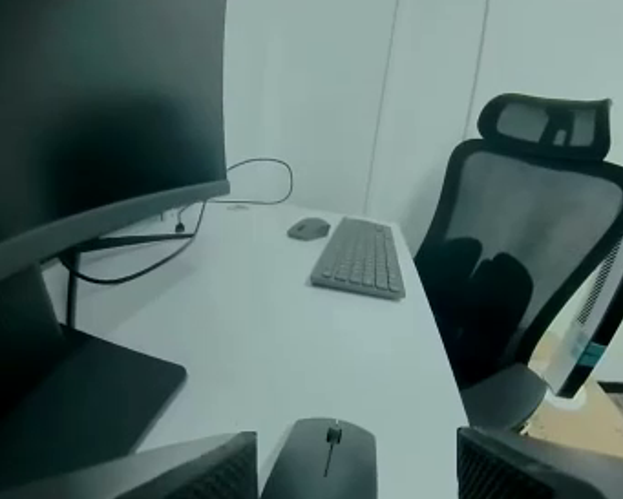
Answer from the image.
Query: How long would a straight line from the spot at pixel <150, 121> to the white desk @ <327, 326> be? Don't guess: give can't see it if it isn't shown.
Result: 10.0 in
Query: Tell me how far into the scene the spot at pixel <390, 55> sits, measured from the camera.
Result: 33.2 in
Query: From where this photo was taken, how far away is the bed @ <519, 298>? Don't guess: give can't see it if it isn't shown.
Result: can't see it
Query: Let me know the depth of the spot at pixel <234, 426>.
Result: 6.7 in
